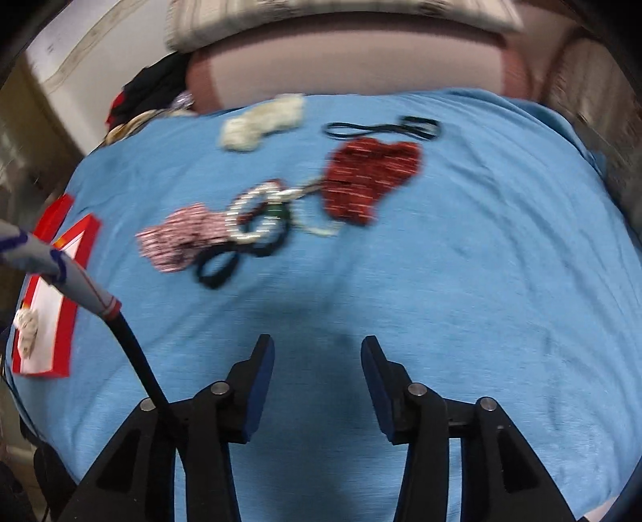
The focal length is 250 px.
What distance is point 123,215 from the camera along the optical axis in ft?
0.908

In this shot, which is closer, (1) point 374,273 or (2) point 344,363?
(2) point 344,363

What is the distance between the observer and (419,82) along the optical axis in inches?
13.21

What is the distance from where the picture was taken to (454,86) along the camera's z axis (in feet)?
1.056

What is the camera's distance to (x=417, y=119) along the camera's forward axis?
256 mm

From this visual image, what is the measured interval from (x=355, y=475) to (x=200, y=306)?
167mm

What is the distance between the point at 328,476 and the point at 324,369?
7.1 cm

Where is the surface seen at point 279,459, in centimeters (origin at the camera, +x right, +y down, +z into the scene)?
(-2.3, 11.3, 12.1)

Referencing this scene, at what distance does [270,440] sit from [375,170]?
207 millimetres

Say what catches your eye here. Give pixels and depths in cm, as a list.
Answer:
- cream scrunchie (261, 121): 26.5 cm
- dark red scrunchie (369, 177): 17.6 cm
- pink scrunchie (181, 237): 17.2 cm

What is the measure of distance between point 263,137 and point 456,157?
243 mm

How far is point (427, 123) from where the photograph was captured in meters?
0.256

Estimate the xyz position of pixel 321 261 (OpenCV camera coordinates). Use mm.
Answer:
(3, -12, 186)

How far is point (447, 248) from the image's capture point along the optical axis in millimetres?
173

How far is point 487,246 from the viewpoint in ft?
0.549

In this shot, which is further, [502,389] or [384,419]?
[502,389]

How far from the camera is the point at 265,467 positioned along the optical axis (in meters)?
0.119

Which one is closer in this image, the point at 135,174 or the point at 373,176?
the point at 373,176
